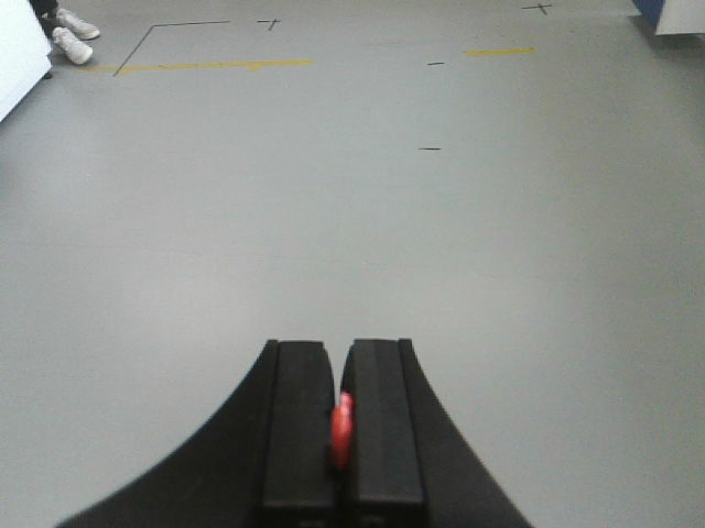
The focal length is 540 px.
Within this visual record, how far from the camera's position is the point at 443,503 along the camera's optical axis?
0.085m

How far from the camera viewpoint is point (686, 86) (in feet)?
6.502

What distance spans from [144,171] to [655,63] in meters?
1.967

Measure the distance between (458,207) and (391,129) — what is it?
19.09 inches

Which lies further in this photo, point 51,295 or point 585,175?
point 585,175

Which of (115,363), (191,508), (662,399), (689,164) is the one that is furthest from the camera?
(689,164)

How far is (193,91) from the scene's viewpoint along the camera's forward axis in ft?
7.557

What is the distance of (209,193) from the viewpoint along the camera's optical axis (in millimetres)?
1788

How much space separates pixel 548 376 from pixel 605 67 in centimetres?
146.9

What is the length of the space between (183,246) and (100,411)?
0.533 metres

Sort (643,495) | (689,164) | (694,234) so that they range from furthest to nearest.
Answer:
(689,164) > (694,234) > (643,495)

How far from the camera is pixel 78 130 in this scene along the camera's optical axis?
2.157m

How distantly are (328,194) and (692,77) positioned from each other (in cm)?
143.7

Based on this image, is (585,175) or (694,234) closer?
(694,234)

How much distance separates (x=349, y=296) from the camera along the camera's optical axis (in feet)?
4.650

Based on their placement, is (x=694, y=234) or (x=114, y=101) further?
(x=114, y=101)

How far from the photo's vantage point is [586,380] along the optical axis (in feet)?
3.903

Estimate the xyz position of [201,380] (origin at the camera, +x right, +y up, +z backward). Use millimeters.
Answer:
(-321, -328, -1270)

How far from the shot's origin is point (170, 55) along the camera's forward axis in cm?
258.0

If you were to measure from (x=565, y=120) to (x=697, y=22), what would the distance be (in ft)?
2.354

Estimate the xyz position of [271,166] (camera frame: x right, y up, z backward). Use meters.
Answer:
(-0.232, 0.251, -1.869)

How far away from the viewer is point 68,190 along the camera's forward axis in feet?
6.137

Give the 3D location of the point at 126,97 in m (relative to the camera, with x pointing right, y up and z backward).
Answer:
(-0.904, 0.605, -2.324)
